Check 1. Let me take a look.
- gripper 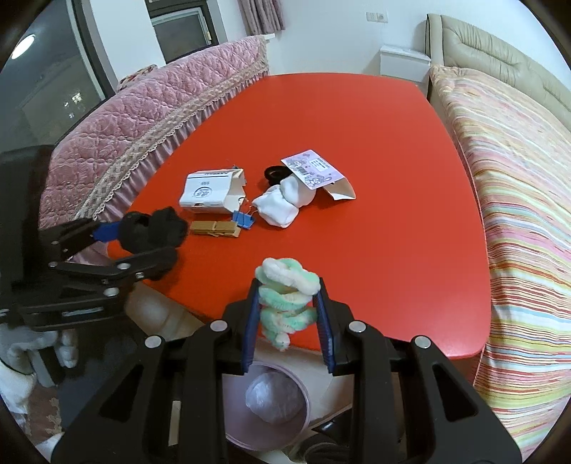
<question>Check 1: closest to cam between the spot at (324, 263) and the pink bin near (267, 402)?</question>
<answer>The spot at (324, 263)</answer>
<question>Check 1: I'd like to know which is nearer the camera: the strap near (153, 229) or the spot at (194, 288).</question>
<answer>The strap near (153, 229)</answer>
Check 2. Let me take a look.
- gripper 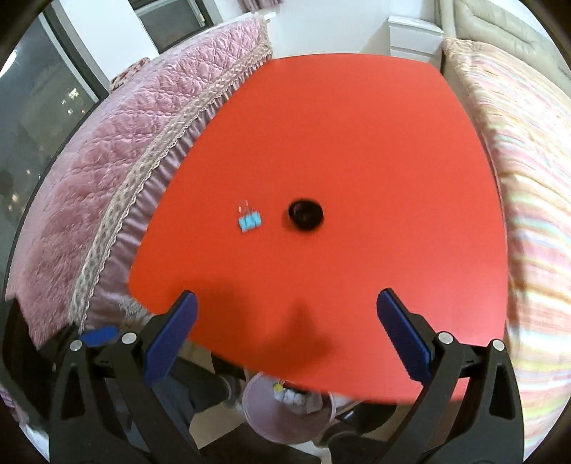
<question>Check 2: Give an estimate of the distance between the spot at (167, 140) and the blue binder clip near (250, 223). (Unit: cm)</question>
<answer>27.5 cm</answer>
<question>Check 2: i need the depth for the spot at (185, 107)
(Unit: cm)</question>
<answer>36.8 cm</answer>
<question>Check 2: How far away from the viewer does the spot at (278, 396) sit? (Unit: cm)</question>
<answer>51.8 cm</answer>
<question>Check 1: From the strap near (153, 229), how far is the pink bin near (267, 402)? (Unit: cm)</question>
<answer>55.4 cm</answer>
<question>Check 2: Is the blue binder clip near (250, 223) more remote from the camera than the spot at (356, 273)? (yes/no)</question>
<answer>Yes</answer>
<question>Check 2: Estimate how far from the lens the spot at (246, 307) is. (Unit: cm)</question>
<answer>22.4 cm</answer>
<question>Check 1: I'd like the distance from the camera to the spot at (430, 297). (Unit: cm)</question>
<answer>16.2 cm</answer>
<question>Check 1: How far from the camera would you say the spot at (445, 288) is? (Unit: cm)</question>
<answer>16.2 cm</answer>
